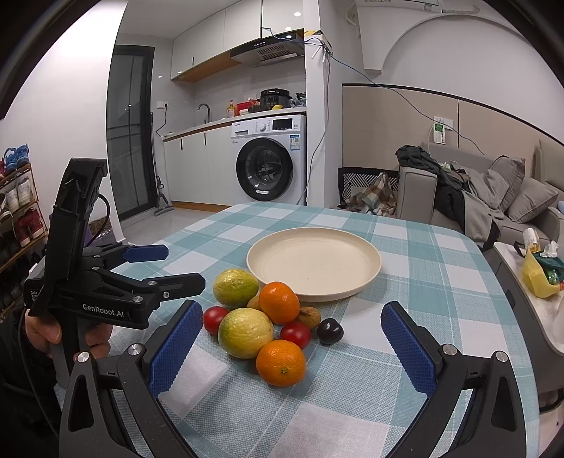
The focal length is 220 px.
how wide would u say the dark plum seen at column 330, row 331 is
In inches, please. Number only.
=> 1.0
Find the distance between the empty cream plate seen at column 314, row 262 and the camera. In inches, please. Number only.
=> 13.1
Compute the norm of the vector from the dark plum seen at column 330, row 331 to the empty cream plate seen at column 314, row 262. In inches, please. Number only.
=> 6.0
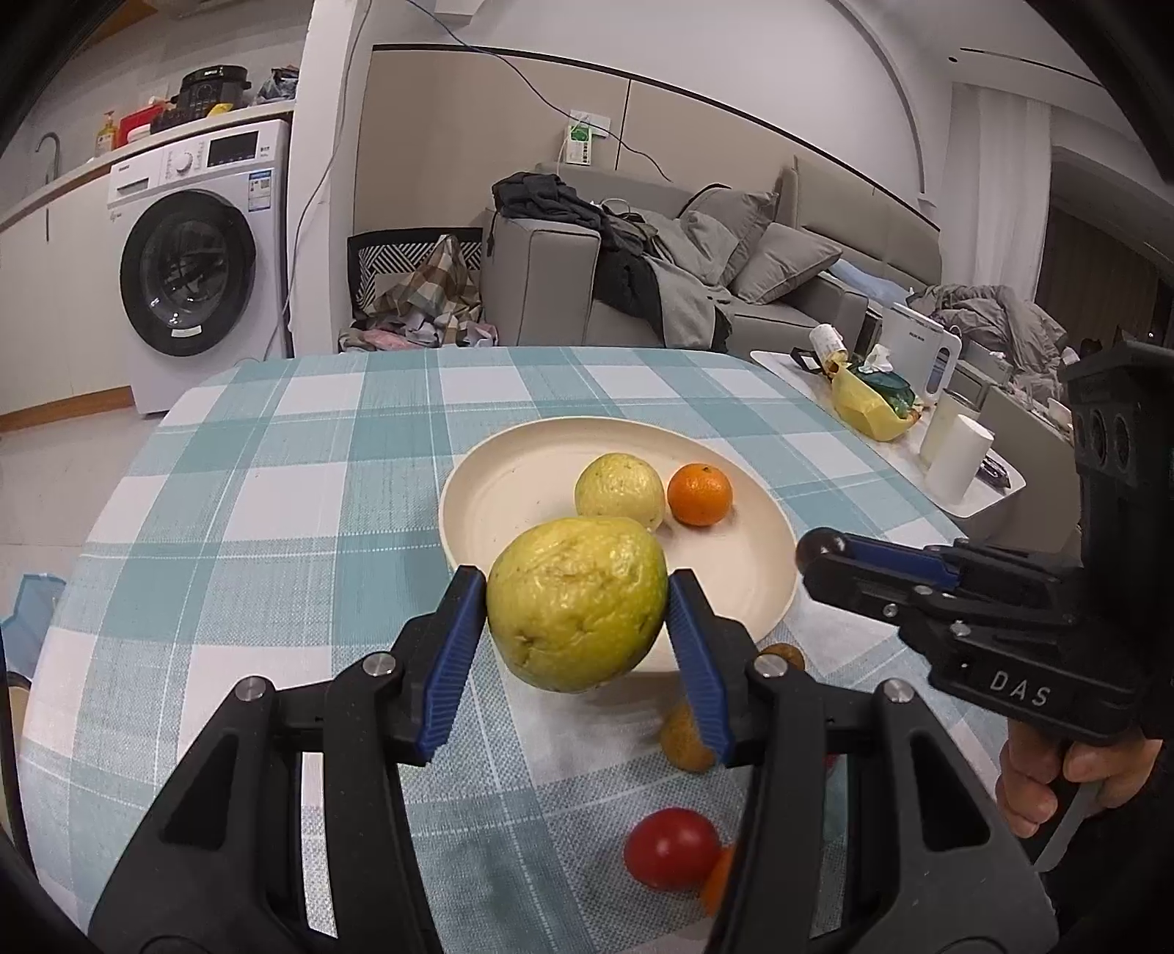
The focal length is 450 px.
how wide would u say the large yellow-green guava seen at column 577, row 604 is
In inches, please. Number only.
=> 1.7
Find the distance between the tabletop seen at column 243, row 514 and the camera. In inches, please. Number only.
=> 8.5
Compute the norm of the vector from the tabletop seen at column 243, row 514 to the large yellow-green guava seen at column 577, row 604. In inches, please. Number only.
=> 9.1
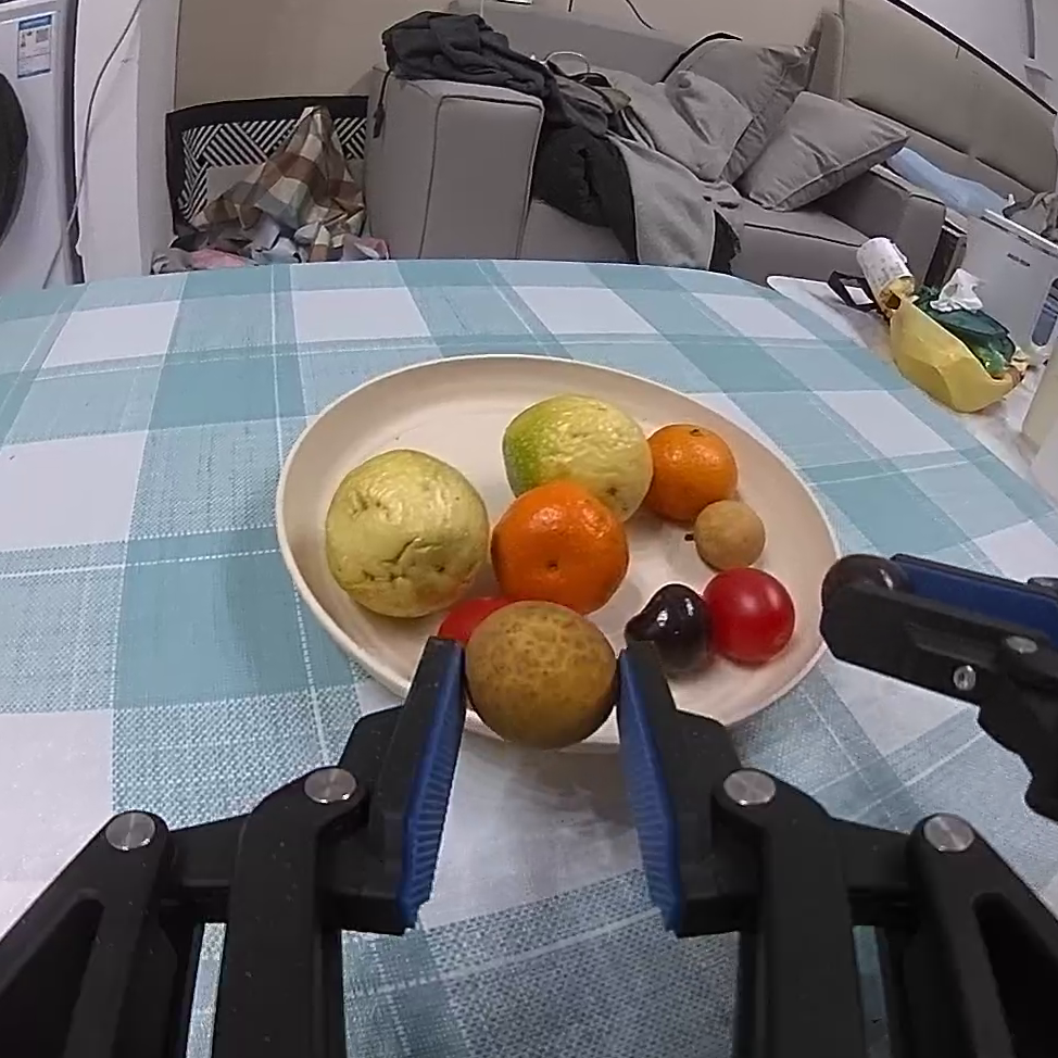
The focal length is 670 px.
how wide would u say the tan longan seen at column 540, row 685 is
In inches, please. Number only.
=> 1.0
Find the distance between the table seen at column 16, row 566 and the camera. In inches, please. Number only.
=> 7.2
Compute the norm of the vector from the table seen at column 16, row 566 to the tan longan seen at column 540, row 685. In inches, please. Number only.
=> 7.9
